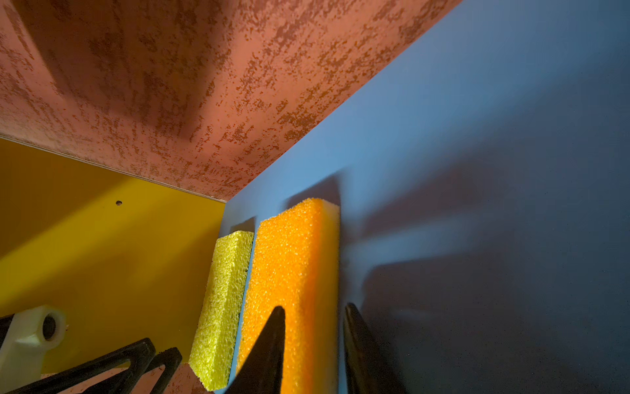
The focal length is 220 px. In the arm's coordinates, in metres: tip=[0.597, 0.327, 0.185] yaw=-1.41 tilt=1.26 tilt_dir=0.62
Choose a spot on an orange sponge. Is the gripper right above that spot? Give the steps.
Orange sponge: at (289, 272)
Spot straight below the gripper: (321, 319)
Error right in the picture ≈ -0.020 m
Error up in the picture ≈ 0.021 m
Picture right, in the arm's axes = (cos(yaw), sin(yaw)) = (cos(-1.41), sin(-1.41)) = (0.160, -0.987)
Picture up, in the arm's axes = (-sin(yaw), cos(yaw)) = (0.987, 0.160)
Move = error right * picture right + error up * picture up = -0.020 * (0.160, -0.987) + 0.021 * (0.987, 0.160) = (0.018, 0.023) m
New position = tip + move = (0.597, 0.327) + (0.018, 0.023) = (0.615, 0.350) m
Length of the move = sqrt(0.018^2 + 0.023^2) = 0.029 m
Lined up (within 0.02 m)? 0.029 >= 0.02, so no
